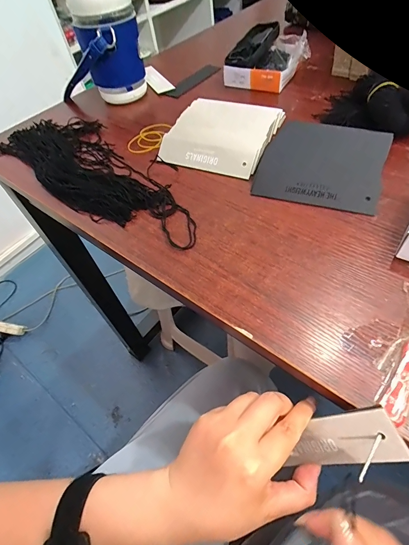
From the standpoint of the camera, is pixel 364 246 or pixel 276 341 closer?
pixel 276 341

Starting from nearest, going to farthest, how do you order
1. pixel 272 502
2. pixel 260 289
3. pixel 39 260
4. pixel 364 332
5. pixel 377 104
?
1. pixel 272 502
2. pixel 364 332
3. pixel 260 289
4. pixel 377 104
5. pixel 39 260

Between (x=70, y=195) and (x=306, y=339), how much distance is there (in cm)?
29.4

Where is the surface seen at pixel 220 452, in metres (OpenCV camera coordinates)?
(0.010, 0.112, 0.197)

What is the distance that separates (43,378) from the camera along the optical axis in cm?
103.8

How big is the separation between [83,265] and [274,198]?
57.0 cm

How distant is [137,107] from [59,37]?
36.98 inches

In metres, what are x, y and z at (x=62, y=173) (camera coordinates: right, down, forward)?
(-0.176, -0.123, 0.390)

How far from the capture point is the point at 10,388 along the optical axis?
101.2cm

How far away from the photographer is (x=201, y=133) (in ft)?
1.309

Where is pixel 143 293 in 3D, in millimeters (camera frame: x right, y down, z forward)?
(-134, 45, 693)

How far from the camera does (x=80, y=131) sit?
18.32 inches

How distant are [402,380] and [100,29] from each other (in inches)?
21.18

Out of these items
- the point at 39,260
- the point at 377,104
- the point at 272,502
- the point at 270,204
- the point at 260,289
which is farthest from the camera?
the point at 39,260

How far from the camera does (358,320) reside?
0.244 metres

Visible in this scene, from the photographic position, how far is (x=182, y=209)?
34.5cm

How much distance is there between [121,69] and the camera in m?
0.491

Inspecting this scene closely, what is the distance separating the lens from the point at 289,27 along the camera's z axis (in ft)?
2.305

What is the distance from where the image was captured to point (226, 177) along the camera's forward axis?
0.374 m

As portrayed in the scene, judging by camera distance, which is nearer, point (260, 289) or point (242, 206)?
point (260, 289)

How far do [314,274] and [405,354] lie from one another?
0.090m

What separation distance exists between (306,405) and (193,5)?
230.7cm

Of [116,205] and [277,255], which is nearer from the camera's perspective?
[277,255]
